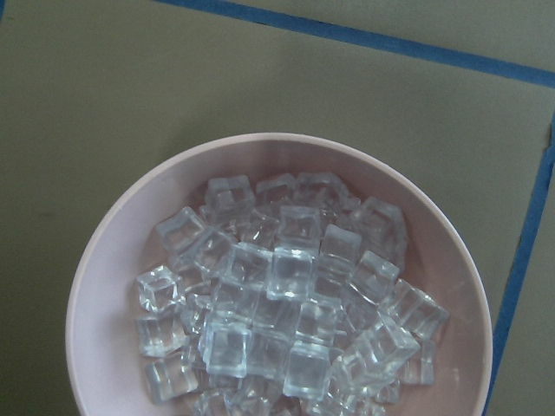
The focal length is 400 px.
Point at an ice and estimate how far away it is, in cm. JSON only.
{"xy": [160, 286], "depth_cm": 24.3}
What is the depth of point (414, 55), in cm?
27.3
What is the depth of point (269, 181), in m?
0.24
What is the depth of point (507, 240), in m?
0.27
